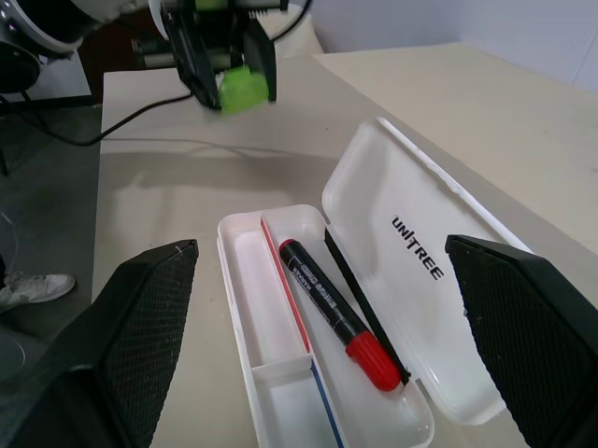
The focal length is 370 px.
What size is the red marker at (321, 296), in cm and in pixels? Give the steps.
True span ≈ 12.1 cm
Edges: (281, 245), (394, 388)
Apparent span = √((394 − 281)² + (388 − 245)²) = 182 px
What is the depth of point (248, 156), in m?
0.412
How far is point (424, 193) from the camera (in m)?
0.217
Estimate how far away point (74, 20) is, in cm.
27.6
